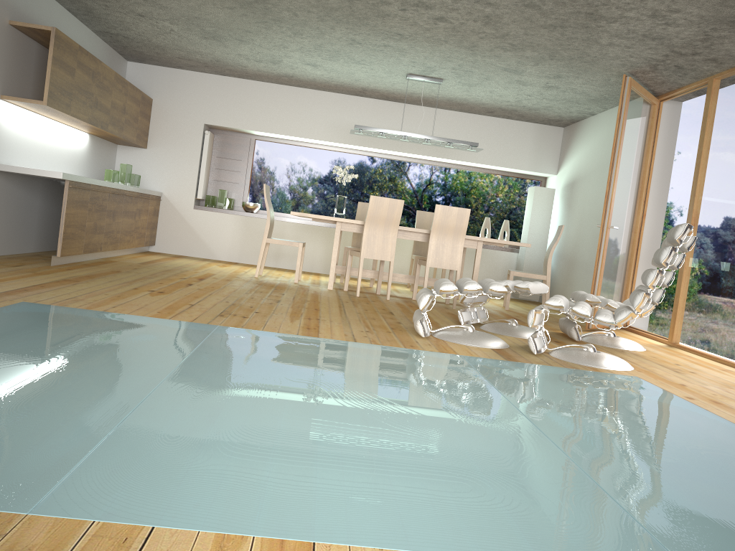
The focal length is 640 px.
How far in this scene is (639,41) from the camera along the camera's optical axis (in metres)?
5.08

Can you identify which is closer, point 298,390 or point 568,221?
point 298,390

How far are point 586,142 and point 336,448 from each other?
7003 mm

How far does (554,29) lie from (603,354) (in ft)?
8.53

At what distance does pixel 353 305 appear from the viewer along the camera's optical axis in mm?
5525

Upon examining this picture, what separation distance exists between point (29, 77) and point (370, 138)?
4.23m

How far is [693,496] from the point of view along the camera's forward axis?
6.28ft

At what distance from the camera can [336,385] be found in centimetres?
267

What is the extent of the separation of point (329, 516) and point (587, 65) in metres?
5.44

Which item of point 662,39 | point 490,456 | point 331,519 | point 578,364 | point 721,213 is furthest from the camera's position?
point 721,213

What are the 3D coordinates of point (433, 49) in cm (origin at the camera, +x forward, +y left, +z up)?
(604, -63, 196)

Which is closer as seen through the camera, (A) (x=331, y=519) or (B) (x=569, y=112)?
(A) (x=331, y=519)

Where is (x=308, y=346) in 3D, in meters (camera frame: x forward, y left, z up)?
(3.45, 0.32, -0.49)

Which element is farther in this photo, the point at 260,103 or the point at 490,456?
the point at 260,103

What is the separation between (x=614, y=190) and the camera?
19.6 feet

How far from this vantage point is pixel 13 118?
5.60 meters

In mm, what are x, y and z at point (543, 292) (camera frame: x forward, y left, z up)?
(5198, -1440, -294)

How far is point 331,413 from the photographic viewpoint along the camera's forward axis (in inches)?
89.2

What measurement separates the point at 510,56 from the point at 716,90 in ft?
5.98

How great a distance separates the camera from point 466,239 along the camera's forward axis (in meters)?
6.67

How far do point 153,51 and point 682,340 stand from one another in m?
6.54

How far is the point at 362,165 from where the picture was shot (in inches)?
358

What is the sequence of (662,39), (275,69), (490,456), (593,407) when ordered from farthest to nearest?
(275,69)
(662,39)
(593,407)
(490,456)
